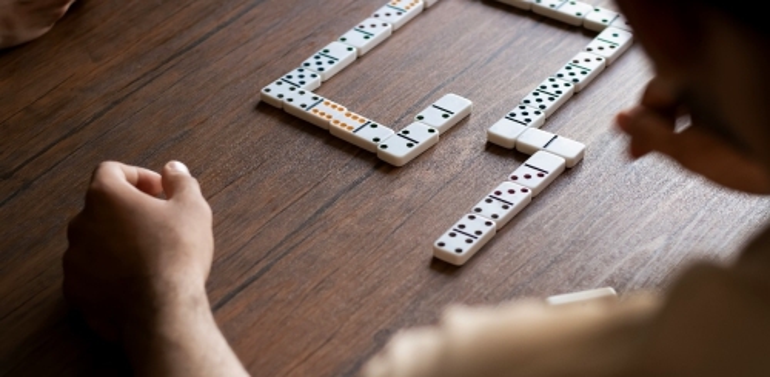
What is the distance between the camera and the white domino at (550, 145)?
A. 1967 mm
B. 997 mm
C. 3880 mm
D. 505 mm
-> B. 997 mm
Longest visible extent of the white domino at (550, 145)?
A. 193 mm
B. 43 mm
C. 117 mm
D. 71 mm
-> B. 43 mm
